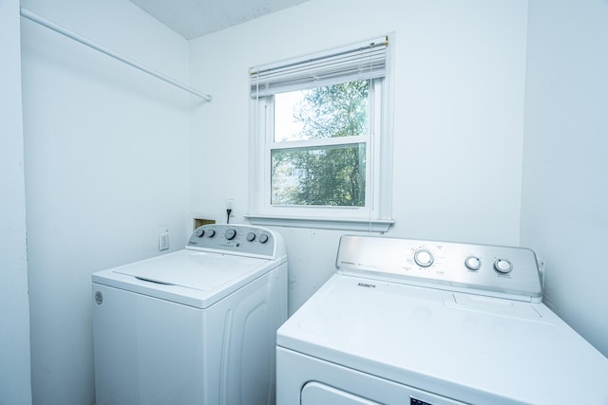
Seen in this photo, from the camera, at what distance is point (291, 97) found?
1.61 metres

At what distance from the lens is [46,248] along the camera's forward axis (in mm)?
1113

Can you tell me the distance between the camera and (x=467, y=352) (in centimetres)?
57

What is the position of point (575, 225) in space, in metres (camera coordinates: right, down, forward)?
(0.86, 0.07, 0.77)

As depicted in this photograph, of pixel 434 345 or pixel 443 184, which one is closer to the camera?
pixel 434 345

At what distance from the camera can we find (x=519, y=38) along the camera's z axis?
1062 mm

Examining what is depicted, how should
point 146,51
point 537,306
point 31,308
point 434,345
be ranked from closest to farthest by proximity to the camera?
point 434,345 < point 537,306 < point 31,308 < point 146,51

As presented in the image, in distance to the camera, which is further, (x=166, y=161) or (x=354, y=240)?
(x=166, y=161)

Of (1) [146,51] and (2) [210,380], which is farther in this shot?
(1) [146,51]

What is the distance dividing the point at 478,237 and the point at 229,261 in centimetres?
122

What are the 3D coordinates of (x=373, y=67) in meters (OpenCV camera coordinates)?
(0.37, -0.72, 1.29)

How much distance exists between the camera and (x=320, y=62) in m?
1.40

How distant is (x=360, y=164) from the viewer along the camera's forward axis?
142 centimetres

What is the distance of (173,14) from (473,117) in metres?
1.87

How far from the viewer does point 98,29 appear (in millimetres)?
1279

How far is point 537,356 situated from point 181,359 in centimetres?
104

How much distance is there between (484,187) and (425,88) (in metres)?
0.56

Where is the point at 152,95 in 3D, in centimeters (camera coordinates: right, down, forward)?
(-98, -69, 157)

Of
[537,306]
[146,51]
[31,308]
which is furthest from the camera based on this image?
[146,51]

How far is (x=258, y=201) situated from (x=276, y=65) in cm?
87

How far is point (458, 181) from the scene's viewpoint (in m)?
1.17

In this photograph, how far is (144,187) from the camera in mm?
1528

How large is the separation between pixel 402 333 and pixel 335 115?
122 cm
